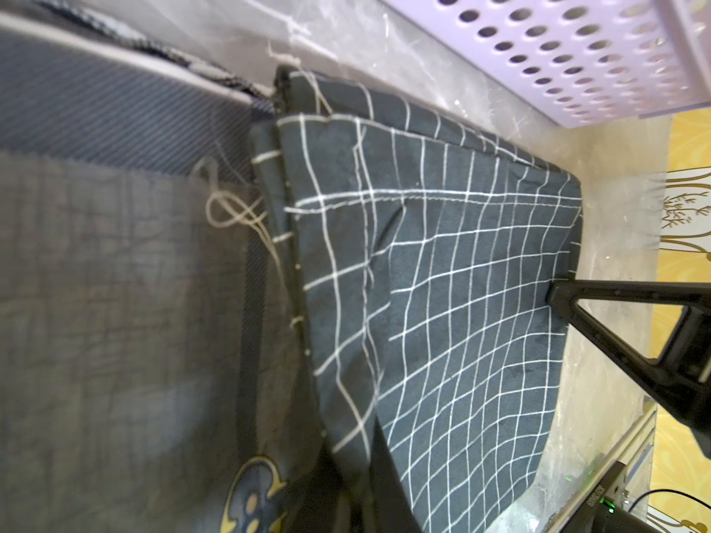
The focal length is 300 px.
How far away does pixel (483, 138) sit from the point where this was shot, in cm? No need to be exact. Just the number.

16

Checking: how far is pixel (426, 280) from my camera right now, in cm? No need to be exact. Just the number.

13

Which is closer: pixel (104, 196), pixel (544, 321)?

pixel (104, 196)

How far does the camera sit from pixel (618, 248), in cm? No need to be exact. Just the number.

36

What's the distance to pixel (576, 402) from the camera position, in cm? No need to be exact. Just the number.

32

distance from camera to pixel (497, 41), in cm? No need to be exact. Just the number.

15

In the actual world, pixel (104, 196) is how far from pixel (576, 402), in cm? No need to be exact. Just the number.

41

